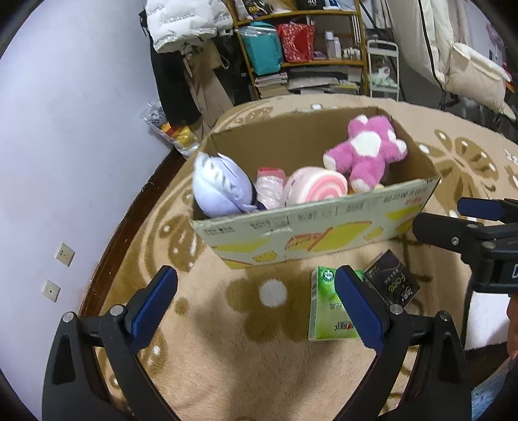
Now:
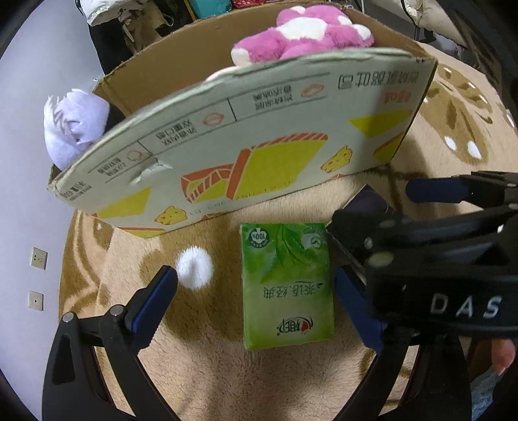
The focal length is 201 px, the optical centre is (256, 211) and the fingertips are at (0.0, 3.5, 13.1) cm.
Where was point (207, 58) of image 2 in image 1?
[291, 141]
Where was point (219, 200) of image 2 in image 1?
[301, 251]
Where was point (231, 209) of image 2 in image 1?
[304, 257]
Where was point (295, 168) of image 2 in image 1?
[350, 237]
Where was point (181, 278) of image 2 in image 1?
[263, 299]
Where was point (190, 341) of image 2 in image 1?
[263, 343]
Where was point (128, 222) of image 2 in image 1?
[234, 256]
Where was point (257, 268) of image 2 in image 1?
[327, 292]
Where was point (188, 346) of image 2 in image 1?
[261, 346]
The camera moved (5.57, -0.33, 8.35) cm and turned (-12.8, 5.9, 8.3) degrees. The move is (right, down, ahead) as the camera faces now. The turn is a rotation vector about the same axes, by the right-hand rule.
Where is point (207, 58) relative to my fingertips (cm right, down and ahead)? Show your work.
Match in image 1: (291, 141)
Lens distortion: too large to triangulate
Depth ≈ 15.3 cm
Right of the camera ≈ -4.9 cm
Down from the camera ≈ -15.3 cm
Offset = (right, down, depth) − fingertips = (-4.9, -15.3, 15.3) − (0.0, 3.5, 13.1) = (-4.9, -18.8, 2.2) cm
Would the fingertips close on that exact spot? no
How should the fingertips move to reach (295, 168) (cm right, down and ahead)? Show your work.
Match in image 1: (350, 237)
Lens distortion: too large to triangulate
Depth ≈ 12.3 cm
Right of the camera = (x − centre x) × depth ÷ focal length = (295 − 256) × 12.3 ÷ 201 = 2.4 cm
Down from the camera = (y − centre y) × depth ÷ focal length = (168 − 211) × 12.3 ÷ 201 = -2.6 cm
Offset = (right, down, depth) − fingertips = (2.4, -2.6, 12.3) − (0.0, 3.5, 13.1) = (2.4, -6.1, -0.8) cm
Would the fingertips close on that exact spot? no
